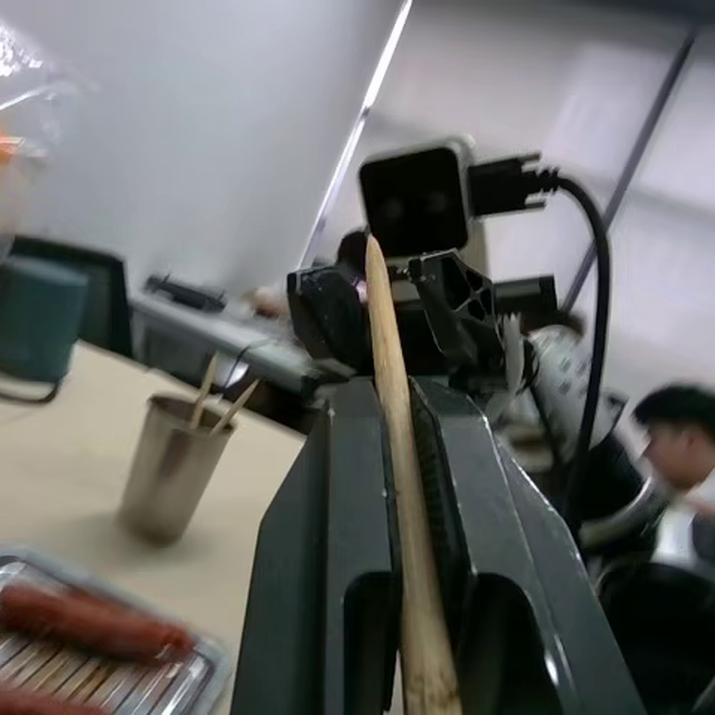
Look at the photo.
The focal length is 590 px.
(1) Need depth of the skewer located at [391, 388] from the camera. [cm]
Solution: 9.5 centimeters
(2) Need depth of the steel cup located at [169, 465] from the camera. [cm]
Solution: 39.5 centimeters
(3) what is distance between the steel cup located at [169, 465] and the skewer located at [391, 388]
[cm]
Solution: 33.0 centimeters
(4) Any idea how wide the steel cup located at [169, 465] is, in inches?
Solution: 2.0 inches
